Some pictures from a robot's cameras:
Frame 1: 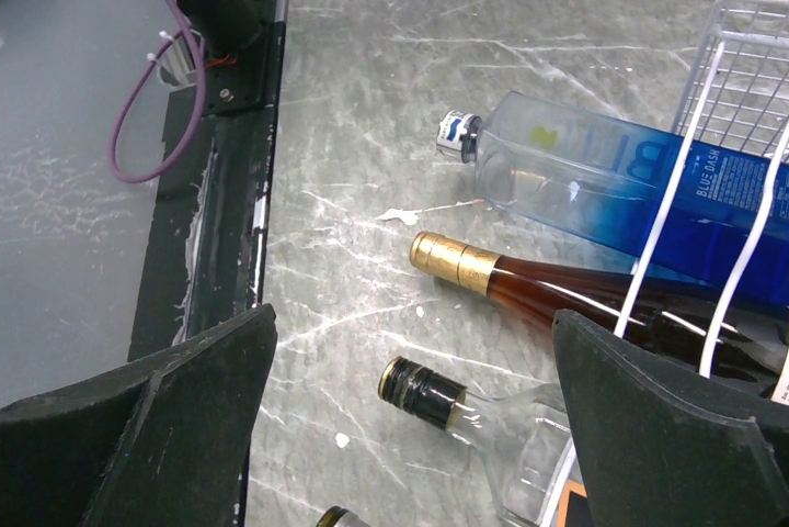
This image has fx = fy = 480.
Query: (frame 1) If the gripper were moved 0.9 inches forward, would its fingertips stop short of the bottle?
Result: no
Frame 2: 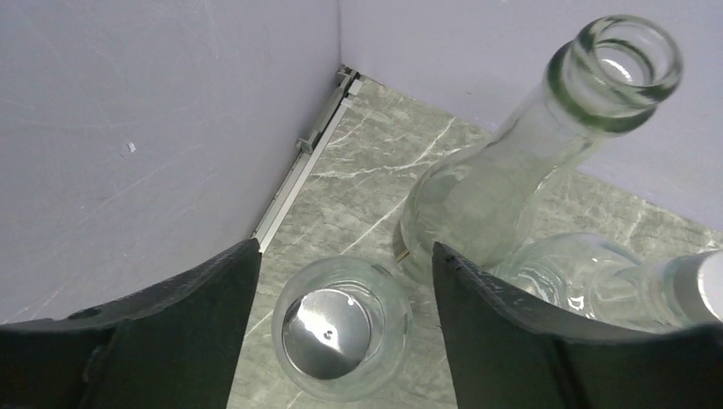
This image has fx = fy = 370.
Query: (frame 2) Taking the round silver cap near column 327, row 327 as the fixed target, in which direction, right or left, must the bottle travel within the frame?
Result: left
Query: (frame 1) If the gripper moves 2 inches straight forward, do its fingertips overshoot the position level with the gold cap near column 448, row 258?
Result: no
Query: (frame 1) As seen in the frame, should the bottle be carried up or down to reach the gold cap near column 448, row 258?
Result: up
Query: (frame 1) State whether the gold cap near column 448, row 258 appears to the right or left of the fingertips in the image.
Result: right
